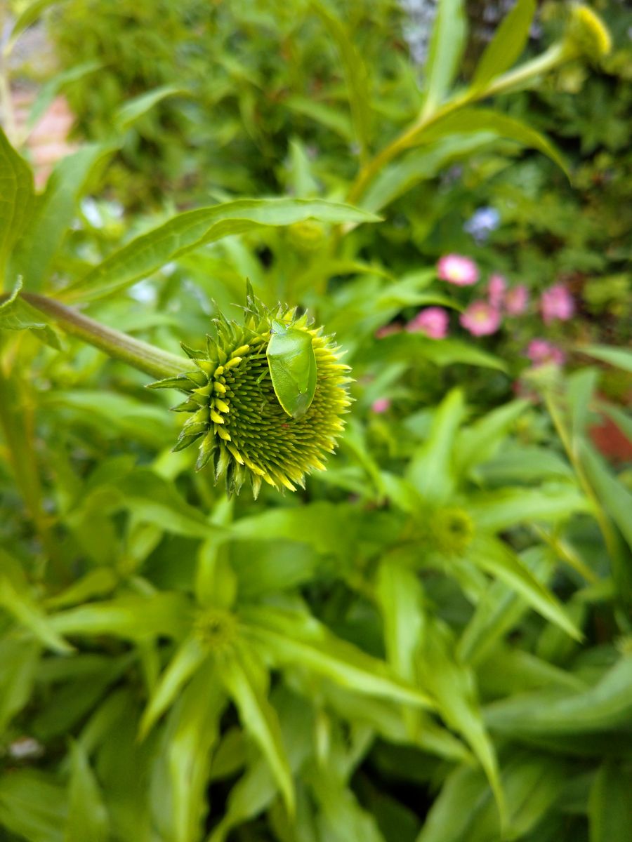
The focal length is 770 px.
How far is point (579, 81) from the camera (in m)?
0.390
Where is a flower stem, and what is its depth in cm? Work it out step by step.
Location: (110, 339)
Edges: (21, 295), (181, 373)
Size in pixels = √((181 − 21)² + (373 − 295)²) = 178 px
Real size ≈ 2.7 cm
Depth = focal length × real size / size in pixels = 770 × 2.7 / 178 = 11.7 cm
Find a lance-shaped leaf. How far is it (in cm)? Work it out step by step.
Location: (203, 234)
Edges: (64, 292), (375, 216)
Size in pixels = √((375 − 64)² + (292 − 216)²) = 320 px
Real size ≈ 5.0 cm
Depth = focal length × real size / size in pixels = 770 × 5.0 / 320 = 12.0 cm
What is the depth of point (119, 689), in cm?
22.6
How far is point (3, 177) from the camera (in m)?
0.115
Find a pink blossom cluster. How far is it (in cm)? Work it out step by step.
Location: (488, 311)
Edges: (376, 332), (574, 303)
Size in pixels = √((574 − 376)² + (332 − 303)²) = 200 px
Real size ≈ 9.5 cm
Depth = focal length × real size / size in pixels = 770 × 9.5 / 200 = 36.6 cm
